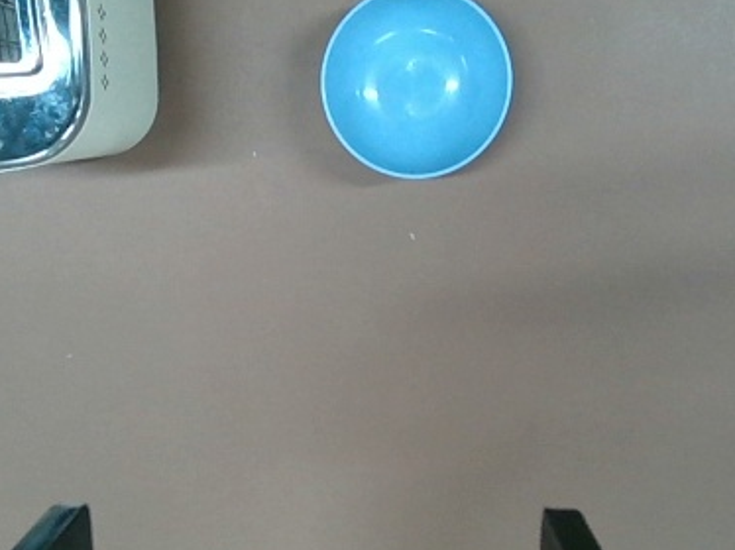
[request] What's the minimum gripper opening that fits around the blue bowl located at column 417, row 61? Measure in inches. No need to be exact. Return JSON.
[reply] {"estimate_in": 5}
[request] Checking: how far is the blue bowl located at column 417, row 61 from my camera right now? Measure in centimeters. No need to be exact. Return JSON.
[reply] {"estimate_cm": 57}
